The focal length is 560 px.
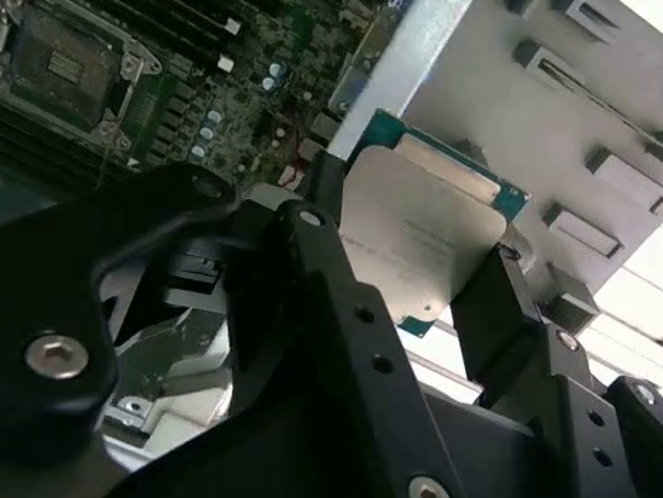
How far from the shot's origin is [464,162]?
0.443ft

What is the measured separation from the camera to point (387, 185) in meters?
0.14

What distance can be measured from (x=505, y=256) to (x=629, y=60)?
267 millimetres

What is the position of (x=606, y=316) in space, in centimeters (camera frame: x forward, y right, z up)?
(43.1, 21.9, -5.4)

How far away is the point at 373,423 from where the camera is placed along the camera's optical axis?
0.07 m

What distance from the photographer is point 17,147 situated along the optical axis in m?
0.38

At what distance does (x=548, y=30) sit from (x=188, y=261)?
307 mm

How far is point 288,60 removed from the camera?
1.126 feet

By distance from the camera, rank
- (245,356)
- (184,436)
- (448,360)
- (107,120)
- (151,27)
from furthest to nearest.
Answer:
(448,360) > (107,120) > (151,27) > (184,436) > (245,356)

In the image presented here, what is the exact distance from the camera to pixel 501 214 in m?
0.14

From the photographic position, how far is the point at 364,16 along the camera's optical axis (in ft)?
1.07

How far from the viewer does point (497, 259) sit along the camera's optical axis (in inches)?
5.52

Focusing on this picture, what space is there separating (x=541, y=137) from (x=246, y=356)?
315 millimetres

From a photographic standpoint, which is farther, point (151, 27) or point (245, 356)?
point (151, 27)

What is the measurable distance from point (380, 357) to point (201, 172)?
53 mm

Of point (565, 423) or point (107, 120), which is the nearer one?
point (565, 423)

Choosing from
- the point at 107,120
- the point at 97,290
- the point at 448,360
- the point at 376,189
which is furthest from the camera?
the point at 448,360

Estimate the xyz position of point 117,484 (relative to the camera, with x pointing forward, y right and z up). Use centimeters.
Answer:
(6.1, -2.3, -2.5)

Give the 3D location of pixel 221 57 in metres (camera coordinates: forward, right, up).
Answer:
(0.328, -0.063, 0.110)

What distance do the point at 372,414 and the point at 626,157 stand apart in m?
0.36

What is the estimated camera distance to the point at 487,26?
332 millimetres

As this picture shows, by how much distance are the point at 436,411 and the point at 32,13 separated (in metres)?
0.36
